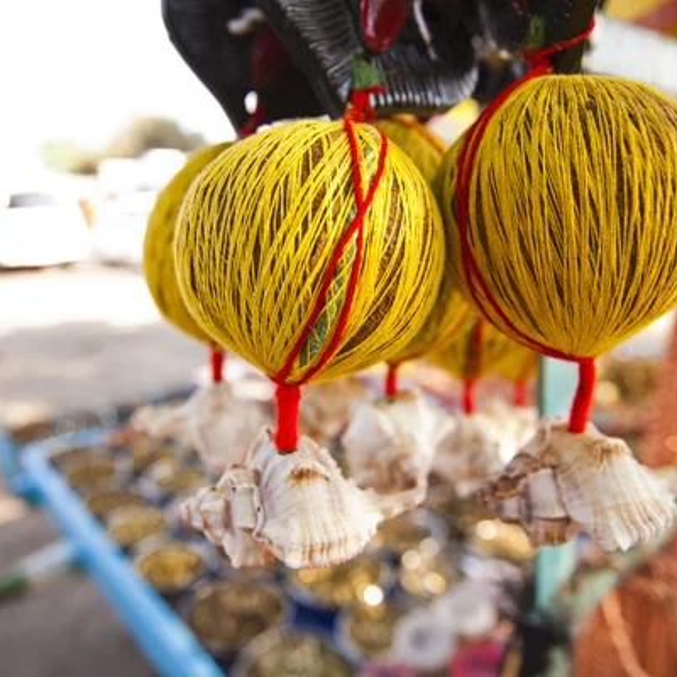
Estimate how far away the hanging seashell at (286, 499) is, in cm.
25.1
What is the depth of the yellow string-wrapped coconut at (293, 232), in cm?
22.3
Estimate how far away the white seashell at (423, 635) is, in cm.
110.4
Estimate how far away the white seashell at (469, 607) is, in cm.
115.1
